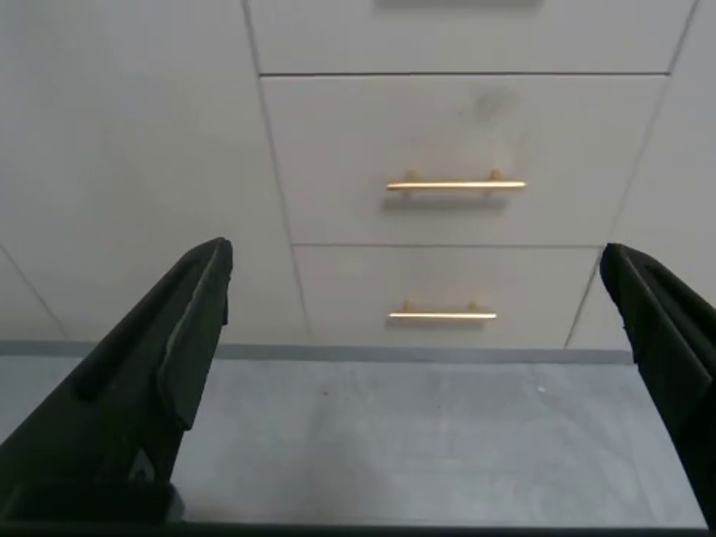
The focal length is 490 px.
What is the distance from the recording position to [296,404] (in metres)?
0.815

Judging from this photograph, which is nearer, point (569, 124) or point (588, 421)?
point (569, 124)

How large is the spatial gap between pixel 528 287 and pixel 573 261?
69 millimetres

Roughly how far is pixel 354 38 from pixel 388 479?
59.4cm

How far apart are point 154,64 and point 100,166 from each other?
0.153 metres

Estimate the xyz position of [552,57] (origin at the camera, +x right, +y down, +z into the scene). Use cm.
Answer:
(18.4, -19.9, 45.1)

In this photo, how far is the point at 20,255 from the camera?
68.5cm

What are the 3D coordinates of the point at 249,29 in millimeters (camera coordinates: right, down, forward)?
(-100, -222, 459)

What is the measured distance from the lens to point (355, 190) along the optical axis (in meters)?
0.572

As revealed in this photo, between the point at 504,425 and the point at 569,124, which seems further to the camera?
the point at 504,425

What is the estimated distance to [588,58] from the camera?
17.72 inches

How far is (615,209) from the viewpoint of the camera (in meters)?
0.566

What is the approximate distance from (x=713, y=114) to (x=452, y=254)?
31.7cm

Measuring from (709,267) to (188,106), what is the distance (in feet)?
2.193

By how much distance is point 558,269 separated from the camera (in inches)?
25.06

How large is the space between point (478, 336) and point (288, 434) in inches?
13.21

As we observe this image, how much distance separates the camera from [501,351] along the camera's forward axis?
0.833m

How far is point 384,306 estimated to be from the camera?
709 mm

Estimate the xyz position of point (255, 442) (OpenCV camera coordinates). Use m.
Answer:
(-0.159, 0.273, 0.777)

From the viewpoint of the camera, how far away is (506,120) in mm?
497

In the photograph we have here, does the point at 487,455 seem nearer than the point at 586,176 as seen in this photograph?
No
